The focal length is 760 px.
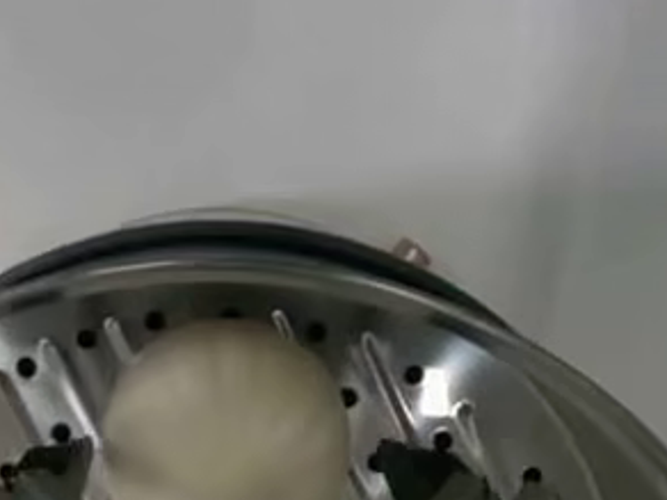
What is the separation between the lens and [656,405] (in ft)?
1.402

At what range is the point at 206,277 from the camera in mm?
192

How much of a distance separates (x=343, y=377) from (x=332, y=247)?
8.1 centimetres

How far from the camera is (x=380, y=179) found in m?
0.393

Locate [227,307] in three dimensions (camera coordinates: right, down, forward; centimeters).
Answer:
(-3.4, 1.8, 24.0)

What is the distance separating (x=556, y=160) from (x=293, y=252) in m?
0.264

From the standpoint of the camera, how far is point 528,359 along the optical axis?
0.181m

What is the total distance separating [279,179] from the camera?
386mm

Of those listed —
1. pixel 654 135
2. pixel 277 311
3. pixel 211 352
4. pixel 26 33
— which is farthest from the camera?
pixel 654 135

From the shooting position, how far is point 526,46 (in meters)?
0.398

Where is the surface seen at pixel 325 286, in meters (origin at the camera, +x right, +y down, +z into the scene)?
(-0.002, 0.008, 0.175)

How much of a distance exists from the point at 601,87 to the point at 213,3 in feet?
0.645

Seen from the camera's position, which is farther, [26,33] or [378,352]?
[26,33]

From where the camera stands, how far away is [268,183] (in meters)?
0.385

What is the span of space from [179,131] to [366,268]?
224 millimetres

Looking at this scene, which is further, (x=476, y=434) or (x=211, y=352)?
(x=476, y=434)

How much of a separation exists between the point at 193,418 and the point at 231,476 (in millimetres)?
23

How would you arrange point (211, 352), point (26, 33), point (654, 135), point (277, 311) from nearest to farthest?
point (211, 352) → point (277, 311) → point (26, 33) → point (654, 135)

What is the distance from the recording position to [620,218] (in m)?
0.414

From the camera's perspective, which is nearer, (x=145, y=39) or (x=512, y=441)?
(x=512, y=441)

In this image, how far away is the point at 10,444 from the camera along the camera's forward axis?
23.5 cm

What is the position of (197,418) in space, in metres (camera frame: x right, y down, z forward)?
(-0.037, 0.046, 0.204)

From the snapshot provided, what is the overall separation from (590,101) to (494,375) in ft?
0.670
